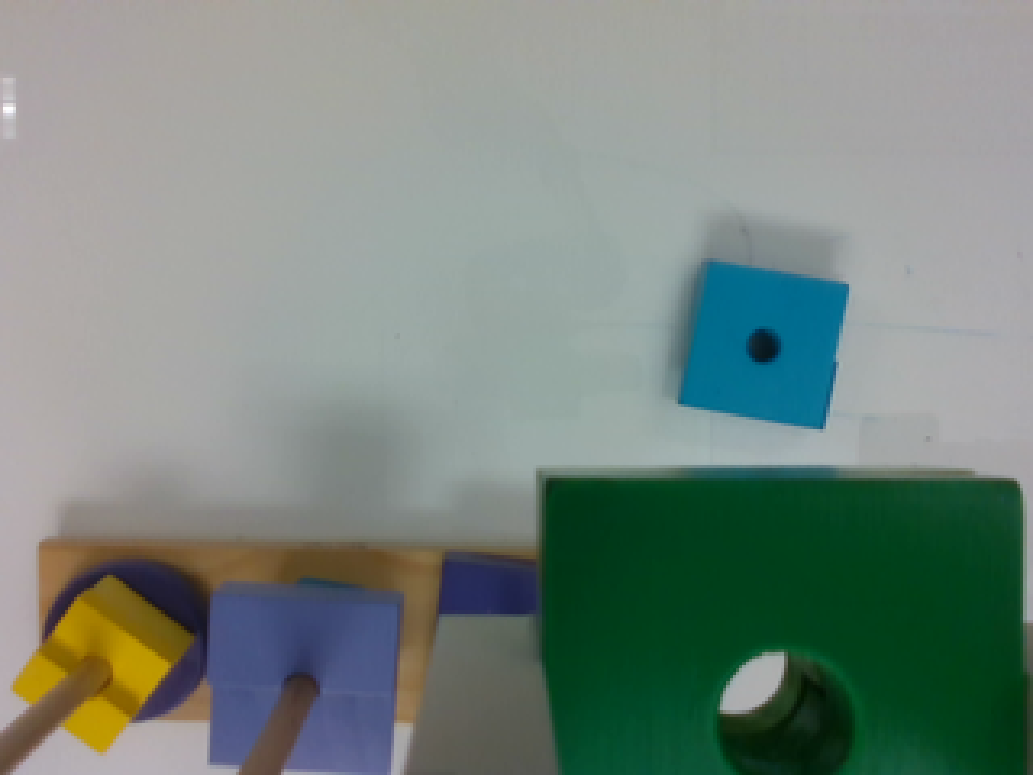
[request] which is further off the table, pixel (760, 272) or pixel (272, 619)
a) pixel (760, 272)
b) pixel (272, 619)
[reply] b)
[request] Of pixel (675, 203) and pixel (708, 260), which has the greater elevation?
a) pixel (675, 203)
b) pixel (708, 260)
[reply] b)
